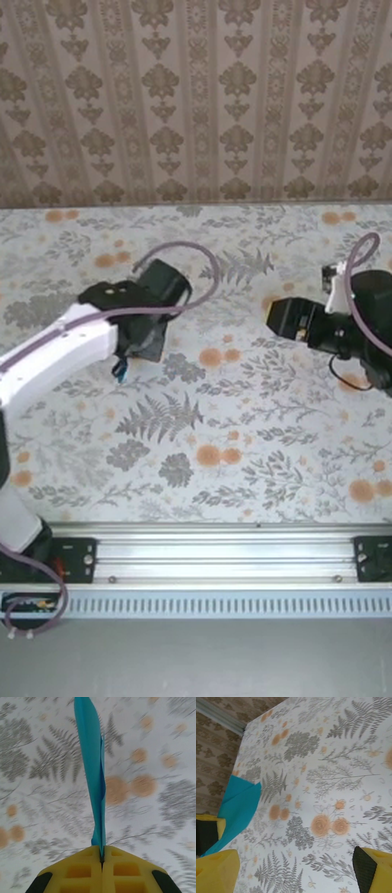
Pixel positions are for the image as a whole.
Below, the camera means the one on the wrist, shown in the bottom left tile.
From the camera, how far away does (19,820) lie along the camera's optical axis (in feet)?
0.865

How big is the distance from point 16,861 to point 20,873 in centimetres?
2.1

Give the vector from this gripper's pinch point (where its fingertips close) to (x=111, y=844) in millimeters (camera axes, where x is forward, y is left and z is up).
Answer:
(123, -16, -34)

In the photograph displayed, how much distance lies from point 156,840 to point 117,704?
18.7cm

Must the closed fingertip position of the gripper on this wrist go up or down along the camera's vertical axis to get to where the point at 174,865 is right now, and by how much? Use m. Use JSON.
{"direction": "down", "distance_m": 0.053}

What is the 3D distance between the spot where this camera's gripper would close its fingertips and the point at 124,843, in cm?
12.6

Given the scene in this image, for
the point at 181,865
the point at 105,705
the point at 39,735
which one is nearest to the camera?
the point at 181,865

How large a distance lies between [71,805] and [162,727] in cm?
16.0

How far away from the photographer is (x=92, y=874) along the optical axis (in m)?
0.062

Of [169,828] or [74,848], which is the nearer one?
[169,828]

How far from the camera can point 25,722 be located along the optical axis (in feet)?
0.852

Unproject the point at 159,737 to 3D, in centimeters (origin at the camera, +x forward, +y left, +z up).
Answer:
(19.8, -7.7, 7.3)

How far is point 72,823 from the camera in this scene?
0.769 feet

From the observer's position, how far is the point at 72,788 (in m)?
0.234

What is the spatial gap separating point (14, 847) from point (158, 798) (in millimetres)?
242

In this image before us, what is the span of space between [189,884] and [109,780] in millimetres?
161

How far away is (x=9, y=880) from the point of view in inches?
10.64

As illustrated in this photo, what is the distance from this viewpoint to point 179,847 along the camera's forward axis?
0.630 ft

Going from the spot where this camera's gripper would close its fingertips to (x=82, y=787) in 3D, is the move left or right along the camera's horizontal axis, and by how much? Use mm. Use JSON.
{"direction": "left", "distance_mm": 24}

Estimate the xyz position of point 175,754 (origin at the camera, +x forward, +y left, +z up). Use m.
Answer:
(0.193, -0.095, 0.049)

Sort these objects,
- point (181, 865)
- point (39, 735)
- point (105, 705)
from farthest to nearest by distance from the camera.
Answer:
point (39, 735), point (105, 705), point (181, 865)

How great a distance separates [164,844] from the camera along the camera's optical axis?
197 millimetres

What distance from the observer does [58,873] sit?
62mm

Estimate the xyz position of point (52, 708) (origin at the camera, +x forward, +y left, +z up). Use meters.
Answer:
(0.244, 0.070, 0.134)

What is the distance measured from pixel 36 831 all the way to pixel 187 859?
21.6cm

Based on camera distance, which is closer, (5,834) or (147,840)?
(147,840)

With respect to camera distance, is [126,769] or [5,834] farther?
[5,834]
